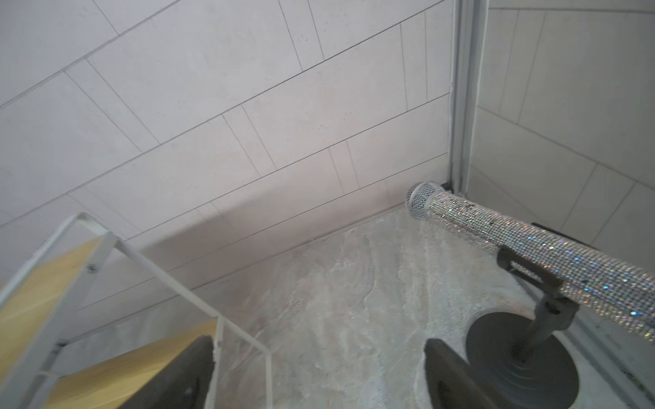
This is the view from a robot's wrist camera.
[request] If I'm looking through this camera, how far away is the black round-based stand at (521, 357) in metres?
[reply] 0.285 m
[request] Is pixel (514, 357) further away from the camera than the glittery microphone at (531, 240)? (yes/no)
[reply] yes
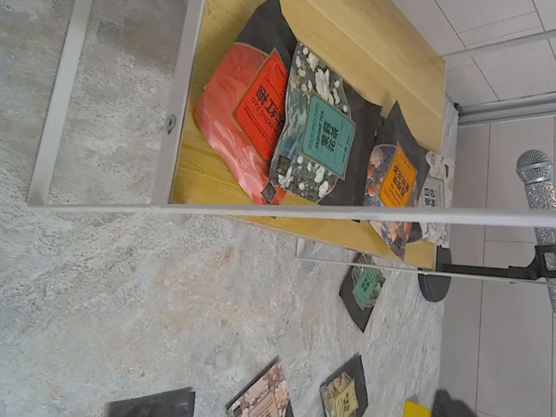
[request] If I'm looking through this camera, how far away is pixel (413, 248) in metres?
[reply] 0.367 m
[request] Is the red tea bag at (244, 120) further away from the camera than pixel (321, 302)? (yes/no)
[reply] no
